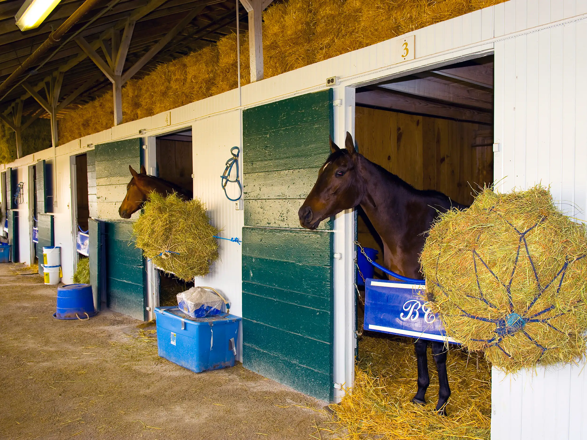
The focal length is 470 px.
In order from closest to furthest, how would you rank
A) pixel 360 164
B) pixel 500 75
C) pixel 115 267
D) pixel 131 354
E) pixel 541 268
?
1. pixel 541 268
2. pixel 500 75
3. pixel 360 164
4. pixel 131 354
5. pixel 115 267

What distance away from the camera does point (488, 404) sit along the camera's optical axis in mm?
2956

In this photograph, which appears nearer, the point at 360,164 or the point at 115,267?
the point at 360,164

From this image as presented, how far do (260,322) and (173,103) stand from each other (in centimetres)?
271

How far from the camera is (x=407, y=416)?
9.11ft

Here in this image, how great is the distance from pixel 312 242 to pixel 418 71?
1.29 m

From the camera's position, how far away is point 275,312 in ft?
11.9

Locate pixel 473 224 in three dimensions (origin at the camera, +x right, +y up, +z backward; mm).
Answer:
(726, -17, -1905)

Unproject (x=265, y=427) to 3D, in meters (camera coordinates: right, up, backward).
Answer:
(-0.17, -1.26, -2.88)

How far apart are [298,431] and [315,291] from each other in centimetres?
89

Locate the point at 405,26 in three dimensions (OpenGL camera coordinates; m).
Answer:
(0.65, 1.12, -2.73)

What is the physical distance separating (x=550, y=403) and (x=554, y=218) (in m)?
0.88

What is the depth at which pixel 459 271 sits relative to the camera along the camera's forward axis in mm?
1867

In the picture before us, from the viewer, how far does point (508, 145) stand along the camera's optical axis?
221 cm

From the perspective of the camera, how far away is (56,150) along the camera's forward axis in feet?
27.9

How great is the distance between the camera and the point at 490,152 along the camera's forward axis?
5473 millimetres

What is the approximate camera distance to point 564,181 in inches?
79.3

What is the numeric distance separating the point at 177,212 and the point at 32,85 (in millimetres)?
5994

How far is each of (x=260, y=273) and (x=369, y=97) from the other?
1.80 m

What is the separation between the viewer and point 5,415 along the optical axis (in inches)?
123

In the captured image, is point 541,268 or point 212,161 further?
point 212,161

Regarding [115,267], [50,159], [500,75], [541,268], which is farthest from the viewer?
[50,159]
